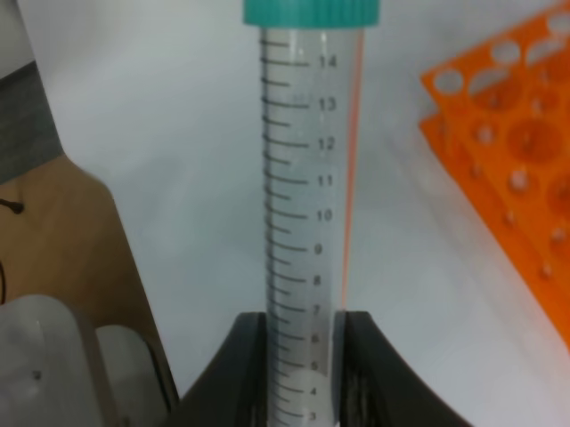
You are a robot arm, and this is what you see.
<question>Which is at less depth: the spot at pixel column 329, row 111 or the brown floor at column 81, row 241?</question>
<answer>the spot at pixel column 329, row 111</answer>
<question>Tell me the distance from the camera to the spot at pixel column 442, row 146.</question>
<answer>approx. 319mm</answer>
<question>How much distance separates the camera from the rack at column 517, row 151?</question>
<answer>approx. 285mm</answer>
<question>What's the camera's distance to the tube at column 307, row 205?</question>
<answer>approx. 93mm</answer>
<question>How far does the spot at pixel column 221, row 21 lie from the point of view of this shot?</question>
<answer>approx. 389mm</answer>
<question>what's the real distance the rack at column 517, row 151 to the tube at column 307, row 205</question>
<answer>approx. 227mm</answer>
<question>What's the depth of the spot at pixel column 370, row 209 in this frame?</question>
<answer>approx. 330mm</answer>
